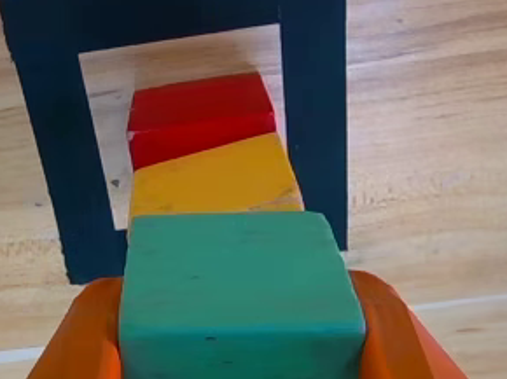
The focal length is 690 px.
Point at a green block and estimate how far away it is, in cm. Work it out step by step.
Pixel: (243, 325)
Edge pixels: (121, 349), (362, 342)
Apparent size = √((362 − 121)² + (349 − 342)²) = 241 px
Real size ≈ 4.0 cm
Distance from the camera = focal length × real size / apparent size = 690 × 4.0 / 241 = 11.5 cm
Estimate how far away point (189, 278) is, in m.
0.12
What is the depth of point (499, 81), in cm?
21.7
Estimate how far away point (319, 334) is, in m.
0.11
